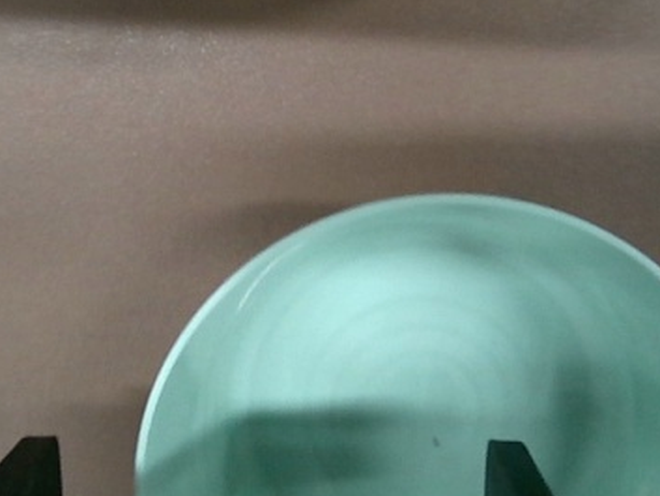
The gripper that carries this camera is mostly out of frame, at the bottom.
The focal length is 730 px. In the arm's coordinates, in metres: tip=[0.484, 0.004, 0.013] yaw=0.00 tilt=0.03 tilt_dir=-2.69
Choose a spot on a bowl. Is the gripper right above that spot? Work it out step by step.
Bowl: at (326, 407)
Going straight down, the gripper lands at: (278, 453)
Offset right in the image ~ 0.012 m
Offset up in the image ~ 0.012 m
Image right, in the arm's axes = (cos(yaw), sin(yaw)) = (cos(0.00), sin(0.00)) = (1.000, 0.000)
Image up, in the arm's axes = (-sin(yaw), cos(yaw)) = (0.000, 1.000)
Move = offset right * image right + offset up * image up = 0.012 * (1.000, 0.000) + 0.012 * (0.000, 1.000) = (0.012, 0.012) m
New position = tip + move = (0.484, 0.004) + (0.012, 0.012) = (0.496, 0.016) m
Distance to move = sqrt(0.012**2 + 0.012**2) = 0.017 m
Lined up (within 0.02 m)? 0.017 < 0.02, so yes
